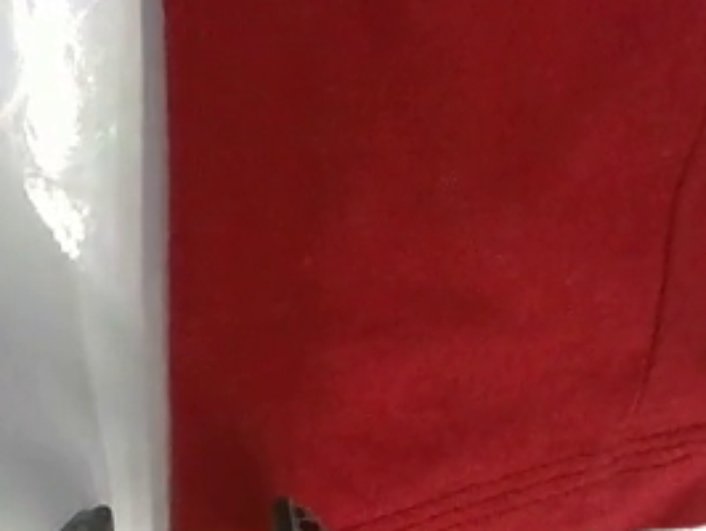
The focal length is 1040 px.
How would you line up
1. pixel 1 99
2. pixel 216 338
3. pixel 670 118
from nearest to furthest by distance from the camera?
pixel 1 99
pixel 216 338
pixel 670 118

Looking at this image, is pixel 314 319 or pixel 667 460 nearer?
pixel 314 319

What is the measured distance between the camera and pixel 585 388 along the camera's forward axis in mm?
182

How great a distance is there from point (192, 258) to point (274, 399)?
27mm

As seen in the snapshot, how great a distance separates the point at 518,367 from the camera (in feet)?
0.570

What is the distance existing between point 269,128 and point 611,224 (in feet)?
0.207

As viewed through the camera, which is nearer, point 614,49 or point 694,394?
point 614,49

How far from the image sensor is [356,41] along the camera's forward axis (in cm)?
13.7

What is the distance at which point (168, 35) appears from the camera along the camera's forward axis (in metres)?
0.124

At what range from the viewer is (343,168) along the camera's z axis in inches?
5.61

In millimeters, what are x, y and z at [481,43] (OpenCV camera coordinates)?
(16, -29, 146)

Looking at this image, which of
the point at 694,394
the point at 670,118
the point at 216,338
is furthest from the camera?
the point at 694,394

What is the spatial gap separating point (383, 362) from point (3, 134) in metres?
0.067

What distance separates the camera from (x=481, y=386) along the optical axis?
171mm

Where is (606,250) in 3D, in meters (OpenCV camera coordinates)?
(0.039, -0.002, 0.173)

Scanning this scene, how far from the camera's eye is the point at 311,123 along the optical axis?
5.42 inches

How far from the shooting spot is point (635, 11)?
159 millimetres

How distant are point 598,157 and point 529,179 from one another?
12 mm

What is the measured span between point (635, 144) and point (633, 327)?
3.2 centimetres

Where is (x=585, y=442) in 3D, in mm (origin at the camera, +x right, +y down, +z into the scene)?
(40, 31, 188)

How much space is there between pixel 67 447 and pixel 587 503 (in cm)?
10.1

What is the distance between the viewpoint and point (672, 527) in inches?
8.35

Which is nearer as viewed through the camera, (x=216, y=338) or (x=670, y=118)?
(x=216, y=338)
